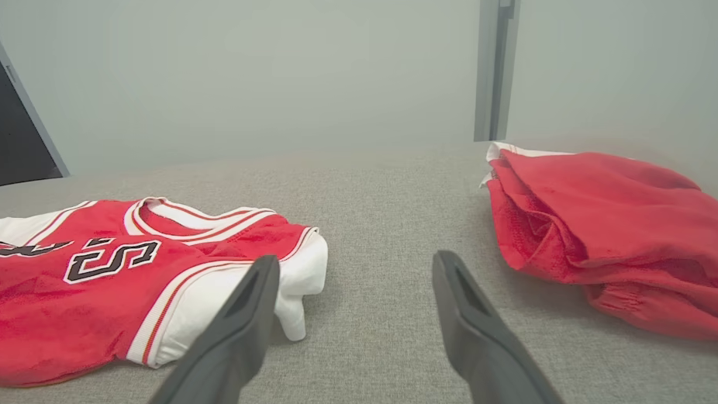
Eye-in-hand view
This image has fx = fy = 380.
the surface at x=218, y=373 or the surface at x=251, y=230 nearer camera: The surface at x=218, y=373.
the surface at x=556, y=4 camera range: 70 cm.
the surface at x=275, y=131 camera distance: 84 cm.
the surface at x=391, y=371 z-depth: 21 cm.
